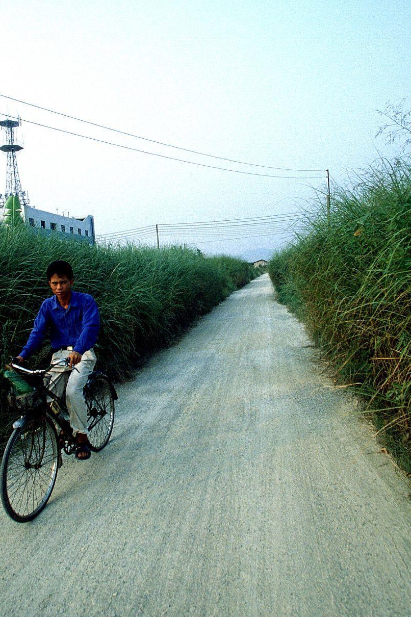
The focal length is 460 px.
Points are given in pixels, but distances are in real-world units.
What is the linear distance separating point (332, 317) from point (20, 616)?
13.2 feet

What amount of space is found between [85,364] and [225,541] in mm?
1723

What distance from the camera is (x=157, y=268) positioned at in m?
10.6

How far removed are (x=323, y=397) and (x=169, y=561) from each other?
3.11 metres

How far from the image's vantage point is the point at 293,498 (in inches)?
125

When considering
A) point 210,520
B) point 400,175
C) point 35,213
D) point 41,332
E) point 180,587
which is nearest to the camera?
point 180,587

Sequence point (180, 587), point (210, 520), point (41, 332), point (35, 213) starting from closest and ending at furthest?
point (180, 587) < point (210, 520) < point (41, 332) < point (35, 213)

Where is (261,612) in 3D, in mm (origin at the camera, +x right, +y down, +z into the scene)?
(259, 1406, 2193)

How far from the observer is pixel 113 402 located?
467cm

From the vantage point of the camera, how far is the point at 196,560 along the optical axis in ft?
8.53

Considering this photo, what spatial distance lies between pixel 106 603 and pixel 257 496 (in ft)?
4.14

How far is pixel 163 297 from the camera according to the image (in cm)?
1002

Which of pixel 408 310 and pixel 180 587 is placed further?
pixel 408 310

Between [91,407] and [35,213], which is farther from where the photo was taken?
[35,213]

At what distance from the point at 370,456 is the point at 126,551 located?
2.06 m

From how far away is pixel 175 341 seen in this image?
33.0ft

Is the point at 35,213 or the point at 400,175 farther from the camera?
the point at 35,213

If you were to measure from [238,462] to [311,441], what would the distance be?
0.74 m

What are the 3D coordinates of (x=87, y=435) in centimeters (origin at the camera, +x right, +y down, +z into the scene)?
(-101, 109, 393)

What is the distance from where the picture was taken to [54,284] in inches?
145

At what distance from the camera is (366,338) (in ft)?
14.3

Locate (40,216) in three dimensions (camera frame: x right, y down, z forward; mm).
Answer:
(-6959, -3848, 18770)

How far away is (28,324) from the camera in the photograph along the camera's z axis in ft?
16.7
